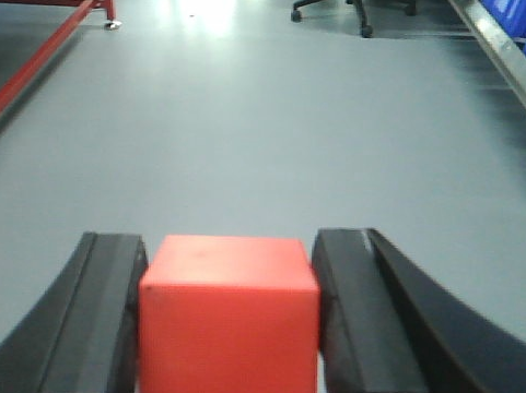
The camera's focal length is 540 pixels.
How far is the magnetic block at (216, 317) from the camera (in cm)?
9.5
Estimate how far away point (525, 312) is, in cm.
128.0
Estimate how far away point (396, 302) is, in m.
0.09
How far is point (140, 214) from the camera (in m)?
1.57
